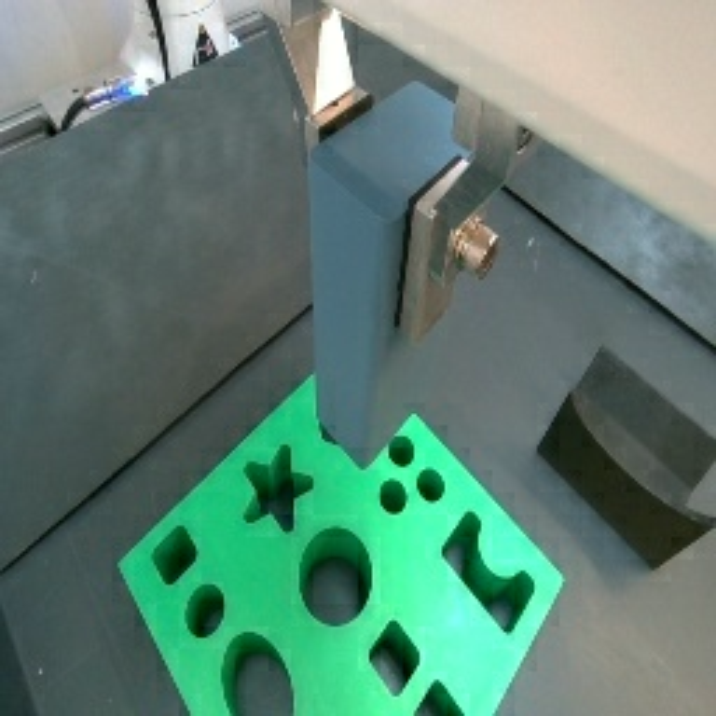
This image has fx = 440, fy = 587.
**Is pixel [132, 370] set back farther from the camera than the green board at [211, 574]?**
Yep.

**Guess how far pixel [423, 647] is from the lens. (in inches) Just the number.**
11.5

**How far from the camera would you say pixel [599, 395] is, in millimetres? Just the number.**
428

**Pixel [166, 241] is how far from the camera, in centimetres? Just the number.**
39.6

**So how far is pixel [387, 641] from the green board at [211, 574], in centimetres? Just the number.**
13.5

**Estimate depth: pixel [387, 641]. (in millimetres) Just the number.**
326

